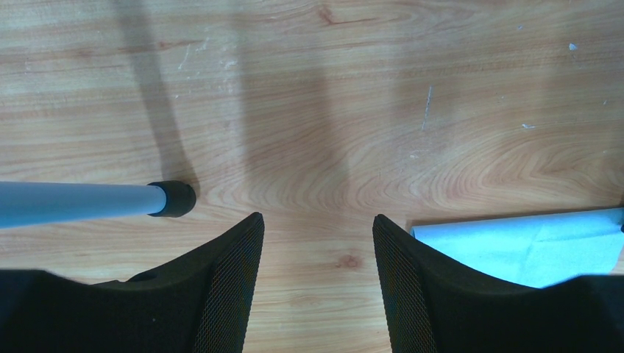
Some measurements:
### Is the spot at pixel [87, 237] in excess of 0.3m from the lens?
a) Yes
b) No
b) No

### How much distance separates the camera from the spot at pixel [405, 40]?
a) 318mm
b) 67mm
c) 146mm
c) 146mm

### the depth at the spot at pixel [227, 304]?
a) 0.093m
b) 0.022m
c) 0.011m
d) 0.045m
a) 0.093m

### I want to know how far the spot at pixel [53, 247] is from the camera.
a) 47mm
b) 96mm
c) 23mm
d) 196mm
d) 196mm

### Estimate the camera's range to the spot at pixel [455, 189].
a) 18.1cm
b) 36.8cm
a) 18.1cm

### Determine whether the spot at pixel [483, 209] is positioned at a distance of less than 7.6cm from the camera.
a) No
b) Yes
a) No

